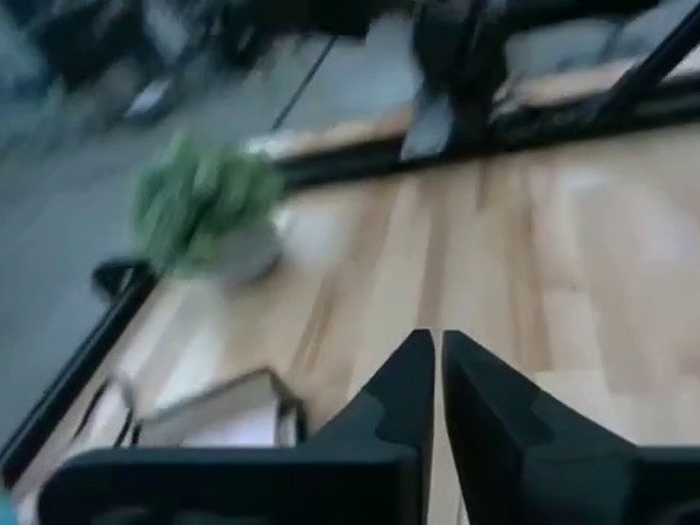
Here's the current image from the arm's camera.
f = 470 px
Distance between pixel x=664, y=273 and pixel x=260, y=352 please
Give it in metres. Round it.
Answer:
Straight line: 0.32 metres.
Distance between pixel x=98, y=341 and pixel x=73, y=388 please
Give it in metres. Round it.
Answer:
Straight line: 0.05 metres.
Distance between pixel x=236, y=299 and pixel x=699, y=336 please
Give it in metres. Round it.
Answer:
Straight line: 0.38 metres.
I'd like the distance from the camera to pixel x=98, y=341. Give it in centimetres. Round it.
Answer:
I'd estimate 47 centimetres.
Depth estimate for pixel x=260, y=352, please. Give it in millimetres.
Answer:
Its depth is about 406 millimetres.
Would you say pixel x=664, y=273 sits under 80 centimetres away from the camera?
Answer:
Yes
